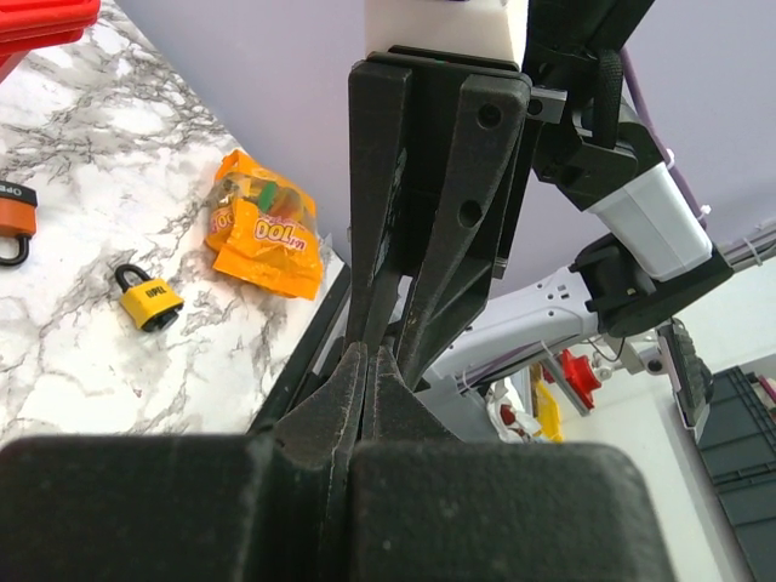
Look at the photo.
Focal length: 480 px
fingertip plane to the yellow padlock at [152, 303] ... 0.195 m
the orange padlock at [17, 199] lateral side ... Left
sideways offset of the yellow padlock at [152, 303] from fingertips ... 0.215 m to the left
axial distance tip to the orange padlock at [17, 199] ... 0.232 m
